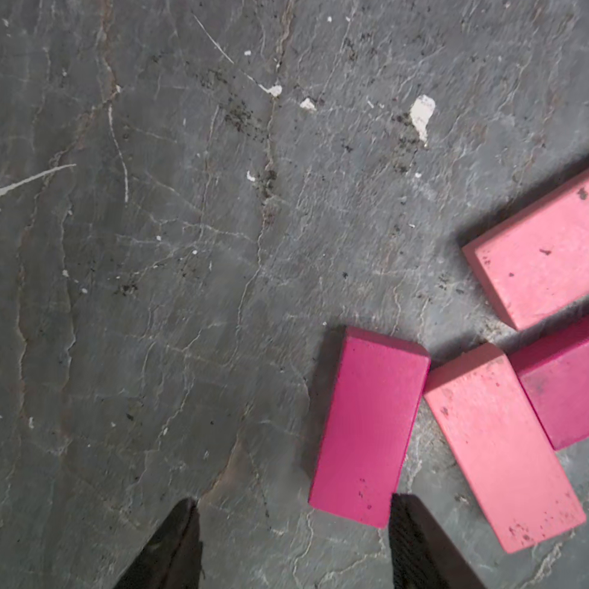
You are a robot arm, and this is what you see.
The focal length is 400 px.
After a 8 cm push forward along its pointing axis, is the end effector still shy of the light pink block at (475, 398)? No.
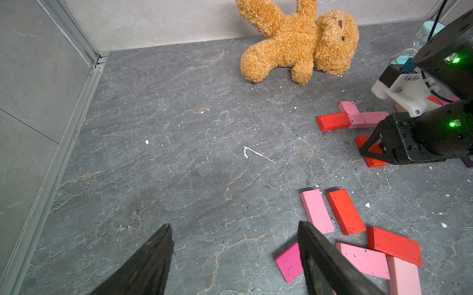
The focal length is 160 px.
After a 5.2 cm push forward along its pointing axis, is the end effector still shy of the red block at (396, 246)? Yes.
